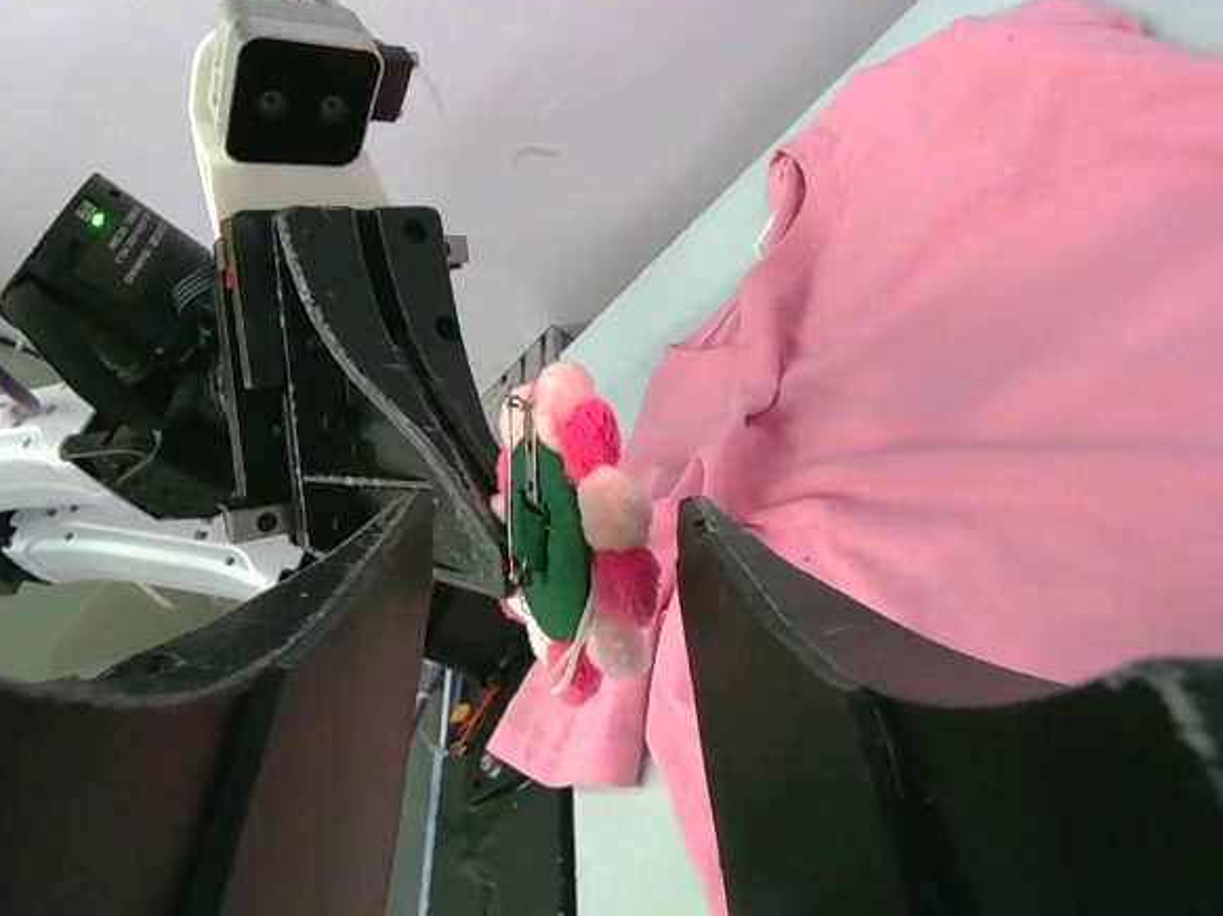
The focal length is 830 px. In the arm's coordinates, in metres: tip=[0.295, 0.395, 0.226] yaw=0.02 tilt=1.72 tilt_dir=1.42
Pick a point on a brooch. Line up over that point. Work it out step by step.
Brooch: pixel (572, 538)
Where the gripper would land: (562, 515)
Offset right in the picture: about -0.002 m
Offset up in the picture: about -0.001 m
Picture right, in the arm's axes = (cos(yaw), sin(yaw)) = (cos(0.02), sin(0.02)) = (1.000, 0.020)
Picture up, in the arm's axes = (-sin(yaw), cos(yaw)) = (-0.020, 1.000)
Move = offset right * picture right + offset up * picture up = -0.002 * (1.000, 0.020) + (-0.001) * (-0.020, 1.000) = (-0.002, -0.001) m
Target = tip + move = (0.295, 0.395) + (-0.002, -0.001) = (0.293, 0.394) m
Distance to move = sqrt((-0.002)^2 + (-0.001)^2) = 0.002 m
Lined up before moving (within 0.02 m)? 0.002 < 0.02, so yes
